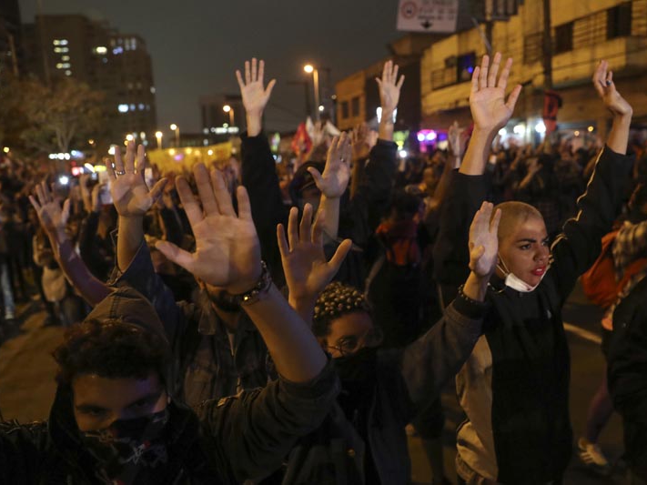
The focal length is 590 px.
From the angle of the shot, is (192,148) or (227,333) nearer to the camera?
(227,333)

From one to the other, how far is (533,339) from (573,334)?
15.7ft

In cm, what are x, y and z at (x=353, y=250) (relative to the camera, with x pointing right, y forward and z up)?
(20, 392, -5)

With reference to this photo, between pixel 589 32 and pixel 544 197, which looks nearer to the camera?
pixel 544 197

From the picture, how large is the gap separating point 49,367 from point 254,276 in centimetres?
646

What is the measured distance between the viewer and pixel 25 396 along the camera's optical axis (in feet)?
19.9

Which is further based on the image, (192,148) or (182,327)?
(192,148)

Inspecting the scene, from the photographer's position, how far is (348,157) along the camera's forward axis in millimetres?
3846

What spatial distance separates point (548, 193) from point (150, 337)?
8.67 meters

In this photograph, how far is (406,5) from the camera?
17.1m

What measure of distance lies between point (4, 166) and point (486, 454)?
78.6 feet

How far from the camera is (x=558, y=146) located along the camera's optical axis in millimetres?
18986

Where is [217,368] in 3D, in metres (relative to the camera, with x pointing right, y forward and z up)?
(-0.45, 2.48, -0.53)

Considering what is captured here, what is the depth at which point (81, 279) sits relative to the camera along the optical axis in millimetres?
3041

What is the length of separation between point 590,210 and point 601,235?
0.14 m

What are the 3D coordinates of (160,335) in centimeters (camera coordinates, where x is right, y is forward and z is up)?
(-46, 166, -26)

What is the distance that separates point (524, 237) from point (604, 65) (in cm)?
125

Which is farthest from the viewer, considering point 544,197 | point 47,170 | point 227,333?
point 47,170

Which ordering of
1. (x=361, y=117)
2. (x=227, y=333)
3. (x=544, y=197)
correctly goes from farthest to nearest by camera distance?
1. (x=361, y=117)
2. (x=544, y=197)
3. (x=227, y=333)

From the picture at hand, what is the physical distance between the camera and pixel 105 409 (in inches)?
58.5

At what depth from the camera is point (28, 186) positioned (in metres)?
11.8

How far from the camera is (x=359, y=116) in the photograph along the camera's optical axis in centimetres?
5302

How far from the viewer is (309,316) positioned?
1679 mm
